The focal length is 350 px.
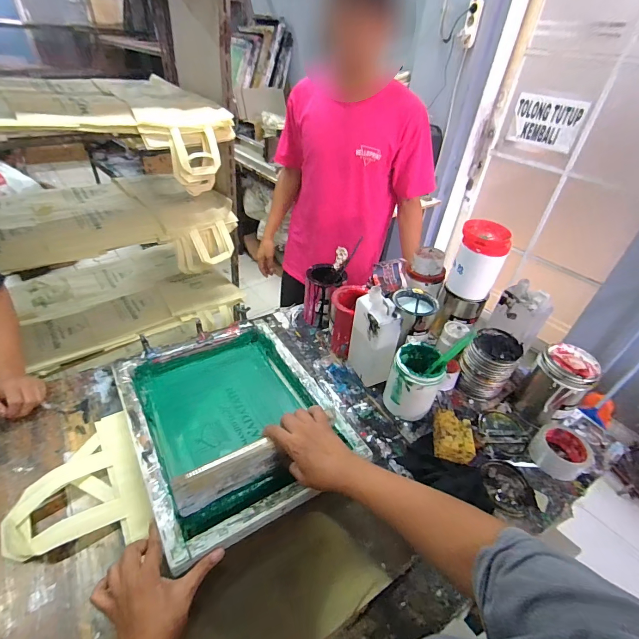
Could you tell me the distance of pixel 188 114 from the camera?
1151 mm

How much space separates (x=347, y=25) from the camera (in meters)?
0.910

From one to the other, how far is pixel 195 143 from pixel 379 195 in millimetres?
633

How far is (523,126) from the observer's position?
1.858m

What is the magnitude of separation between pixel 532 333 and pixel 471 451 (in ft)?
1.037

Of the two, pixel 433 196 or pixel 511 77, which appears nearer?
pixel 511 77

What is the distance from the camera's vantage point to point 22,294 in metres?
1.476

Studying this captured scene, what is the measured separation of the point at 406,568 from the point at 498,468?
27.4 cm

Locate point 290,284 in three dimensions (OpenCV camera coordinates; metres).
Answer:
(-0.120, -0.145, 1.436)

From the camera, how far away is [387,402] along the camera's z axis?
76.3 cm

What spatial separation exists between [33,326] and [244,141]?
192.4cm

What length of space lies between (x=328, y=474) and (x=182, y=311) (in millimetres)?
1170

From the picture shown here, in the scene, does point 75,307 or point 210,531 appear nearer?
point 210,531

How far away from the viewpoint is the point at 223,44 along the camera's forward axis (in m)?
1.139

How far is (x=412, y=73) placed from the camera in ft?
6.549

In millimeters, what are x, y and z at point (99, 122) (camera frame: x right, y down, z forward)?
(-622, -556, 991)

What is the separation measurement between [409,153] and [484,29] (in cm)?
118.7

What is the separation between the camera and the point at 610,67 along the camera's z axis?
1516mm

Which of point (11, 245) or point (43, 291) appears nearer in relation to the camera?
point (11, 245)

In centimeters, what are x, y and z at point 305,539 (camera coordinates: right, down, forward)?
(-2.6, 42.7, 68.0)

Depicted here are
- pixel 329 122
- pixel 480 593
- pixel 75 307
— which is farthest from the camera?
pixel 75 307

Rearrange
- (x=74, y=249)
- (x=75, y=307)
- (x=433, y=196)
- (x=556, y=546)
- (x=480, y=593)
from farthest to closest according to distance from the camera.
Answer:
(x=433, y=196) > (x=75, y=307) > (x=74, y=249) > (x=556, y=546) > (x=480, y=593)

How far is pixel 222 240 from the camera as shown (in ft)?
4.560
